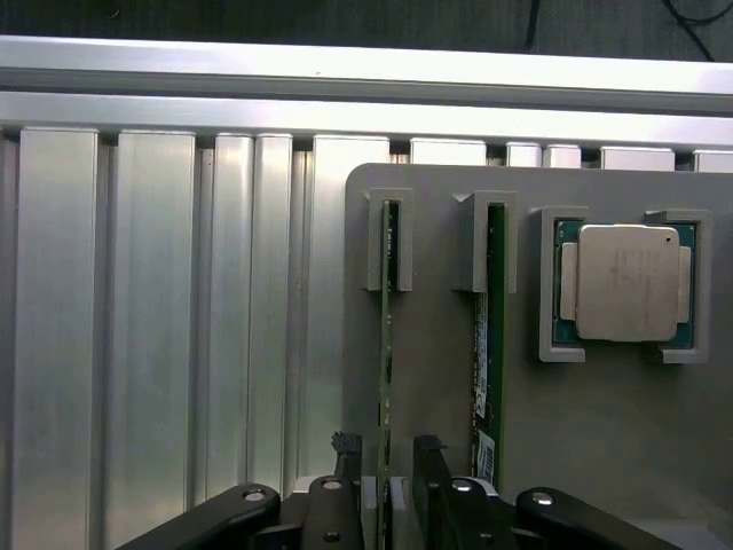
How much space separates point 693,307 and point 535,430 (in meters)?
0.076

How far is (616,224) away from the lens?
17.9 cm

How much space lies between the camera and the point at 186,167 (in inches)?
7.22

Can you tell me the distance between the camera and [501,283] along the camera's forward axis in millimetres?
150

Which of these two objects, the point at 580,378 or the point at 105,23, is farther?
the point at 105,23

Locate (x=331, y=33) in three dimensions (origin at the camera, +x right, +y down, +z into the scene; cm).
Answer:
(-7.8, -56.2, 102.2)

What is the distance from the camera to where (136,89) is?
0.186 m

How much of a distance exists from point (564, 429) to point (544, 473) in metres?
0.019

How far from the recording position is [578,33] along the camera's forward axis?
1047mm

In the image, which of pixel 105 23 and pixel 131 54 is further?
pixel 105 23

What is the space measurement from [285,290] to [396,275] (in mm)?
51

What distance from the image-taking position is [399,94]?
188 mm

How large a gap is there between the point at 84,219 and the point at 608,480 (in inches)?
9.32

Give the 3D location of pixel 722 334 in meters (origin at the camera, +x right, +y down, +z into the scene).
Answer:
(0.144, 0.022, 0.180)

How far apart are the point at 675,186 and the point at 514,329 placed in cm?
8.8

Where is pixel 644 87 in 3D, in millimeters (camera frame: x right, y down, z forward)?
(117, -81, 187)

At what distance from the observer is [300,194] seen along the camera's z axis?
18.7 centimetres

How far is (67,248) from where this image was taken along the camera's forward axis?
7.17 inches

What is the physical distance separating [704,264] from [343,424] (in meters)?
0.151

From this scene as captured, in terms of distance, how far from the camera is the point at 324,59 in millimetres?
184
